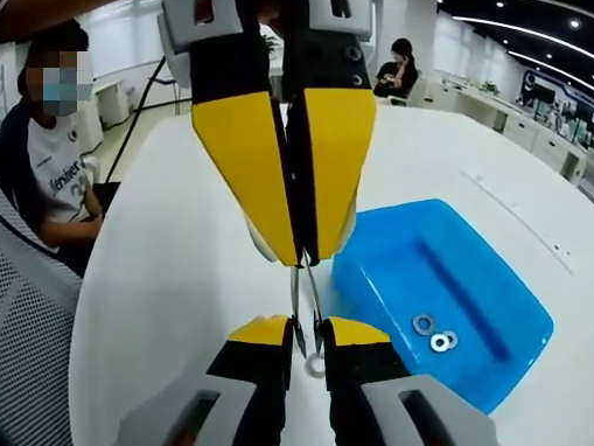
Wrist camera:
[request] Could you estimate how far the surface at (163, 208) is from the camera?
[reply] It's roughly 268 mm from the lens.
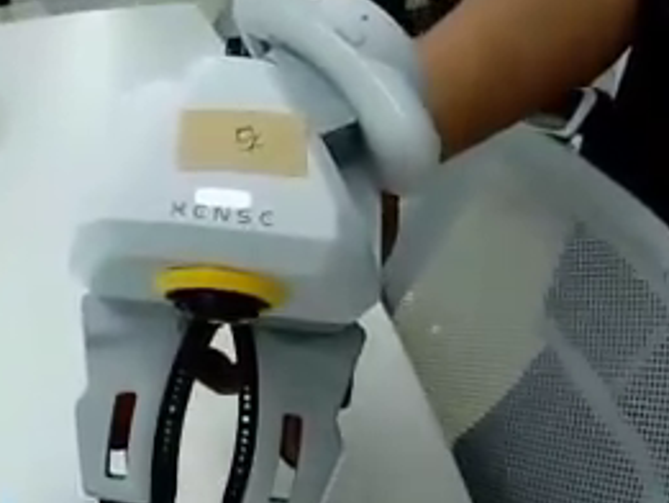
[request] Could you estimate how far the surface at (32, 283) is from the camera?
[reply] It's roughly 377 mm from the lens.
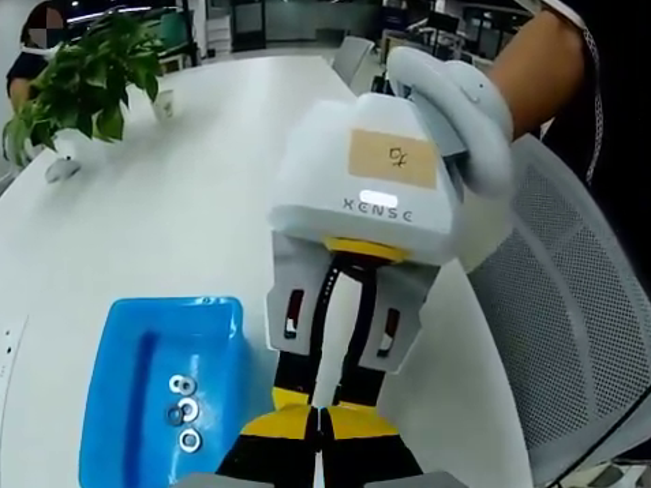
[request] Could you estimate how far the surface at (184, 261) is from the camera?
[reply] It's roughly 298 mm from the lens.
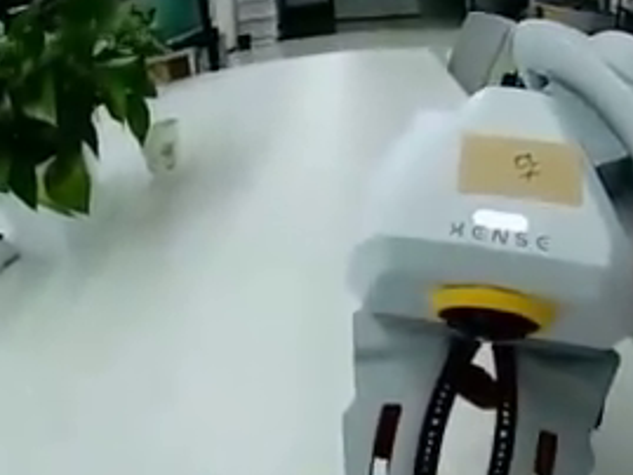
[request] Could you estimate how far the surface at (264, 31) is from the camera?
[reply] It's roughly 6265 mm from the lens.
